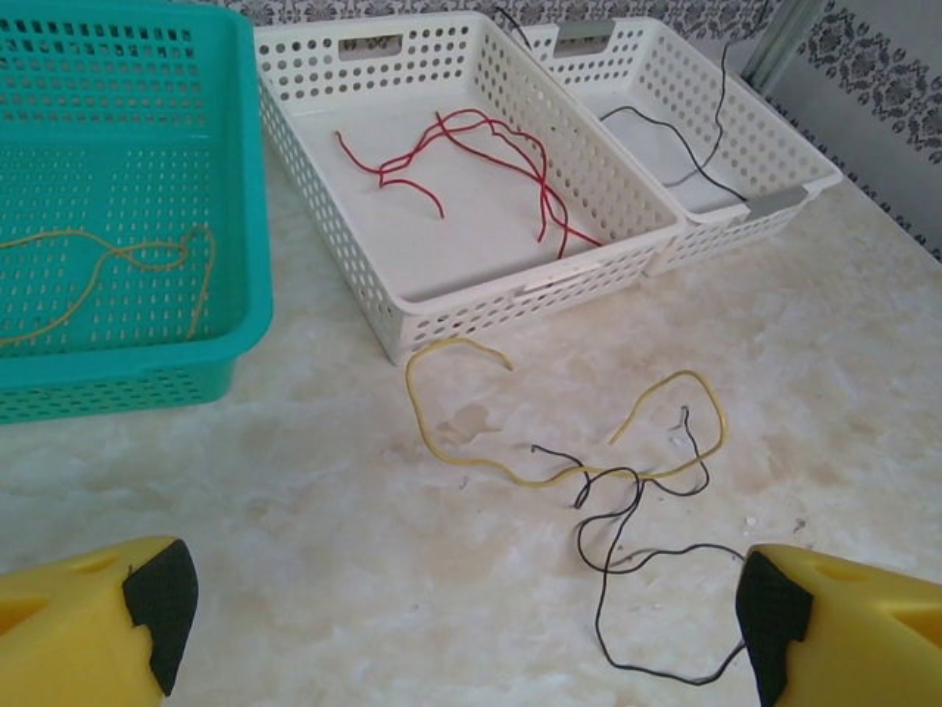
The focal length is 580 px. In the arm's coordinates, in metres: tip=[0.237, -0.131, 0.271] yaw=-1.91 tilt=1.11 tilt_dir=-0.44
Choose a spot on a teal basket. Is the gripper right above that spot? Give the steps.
Teal basket: pixel (250, 332)
Going straight down, the gripper lands: below the picture
Error right in the picture ≈ -0.081 m
Error up in the picture ≈ 0.160 m
Picture right, in the arm's axes = (cos(yaw), sin(yaw)) = (cos(-1.91), sin(-1.91)) = (-0.333, -0.943)
Picture up, in the arm's axes = (-sin(yaw), cos(yaw)) = (0.943, -0.333)
Move = error right × picture right + error up × picture up = -0.081 × (-0.333, -0.943) + 0.160 × (0.943, -0.333) = (0.178, 0.023) m
Target = tip + move = (0.237, -0.131) + (0.178, 0.023) = (0.415, -0.108) m
Length of the move = √(0.178² + 0.023²) = 0.179 m
Lined up (within 0.02 m)? 0.179 ≥ 0.02, so no
